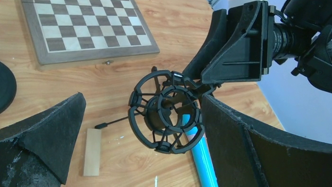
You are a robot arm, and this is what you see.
[request] How far would my fingertips travel in a straight line to get to the shock mount at (166, 118)? Roughly is fine. Tell me briefly.
[reply] The fingertips are 8 cm from the shock mount at (166, 118).
